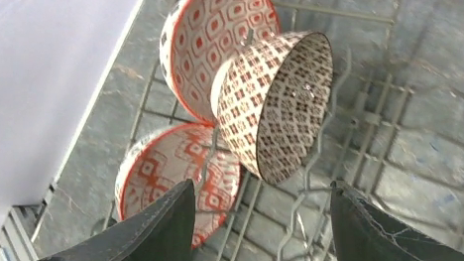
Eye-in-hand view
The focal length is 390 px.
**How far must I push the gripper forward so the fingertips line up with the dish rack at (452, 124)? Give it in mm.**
109 mm from the fingertips.

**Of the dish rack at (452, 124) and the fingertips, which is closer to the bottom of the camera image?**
The fingertips are closer to the bottom edge than the dish rack at (452, 124).

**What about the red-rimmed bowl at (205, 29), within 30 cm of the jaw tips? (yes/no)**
yes

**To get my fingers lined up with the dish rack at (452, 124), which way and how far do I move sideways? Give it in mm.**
That's 137 mm right.

